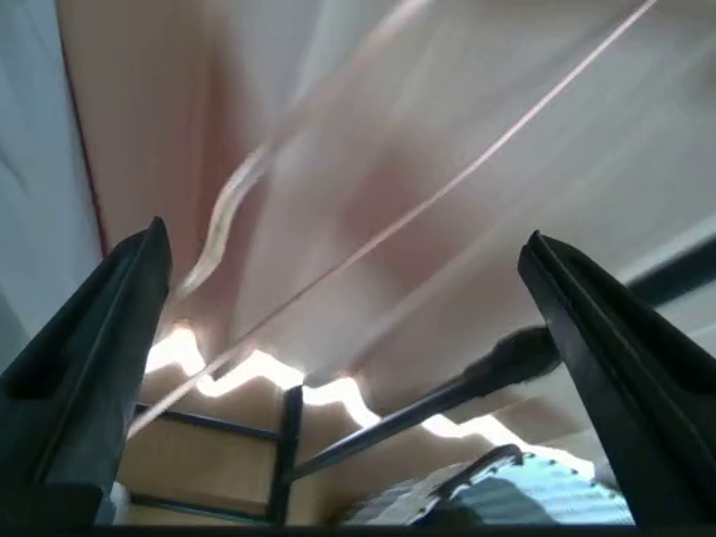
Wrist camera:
viewer distance to the spot at pixel (528,497) ... 80.3 cm
the spot at pixel (466,60) to the spot at pixel (586,509) straight line ... 65.5 cm
lens-to-spot at pixel (466,60) distance ... 42.8 cm
estimated depth of the spot at pixel (333,149) ... 52.7 cm
the spot at pixel (573,51) distance from lens ... 41.8 cm
the spot at pixel (373,106) distance from viewpoint ... 47.4 cm
